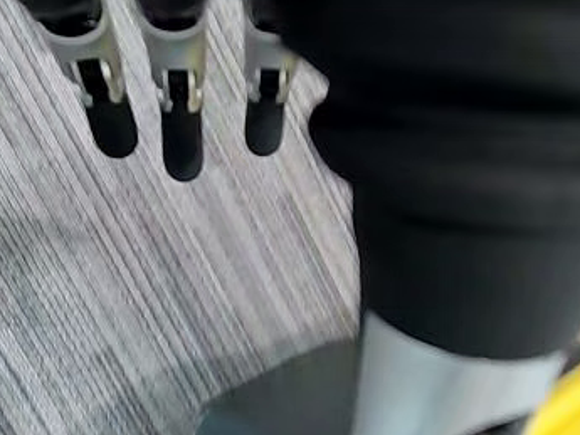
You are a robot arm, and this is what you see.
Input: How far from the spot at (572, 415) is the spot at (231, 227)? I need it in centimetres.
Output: 40.6 centimetres
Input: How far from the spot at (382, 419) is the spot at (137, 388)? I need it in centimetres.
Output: 52.2 centimetres
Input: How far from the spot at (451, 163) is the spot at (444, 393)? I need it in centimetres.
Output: 3.2 centimetres
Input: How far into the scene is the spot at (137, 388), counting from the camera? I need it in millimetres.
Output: 537 millimetres
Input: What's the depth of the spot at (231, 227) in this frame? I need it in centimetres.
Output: 61.1 centimetres
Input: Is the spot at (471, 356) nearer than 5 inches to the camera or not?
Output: Yep
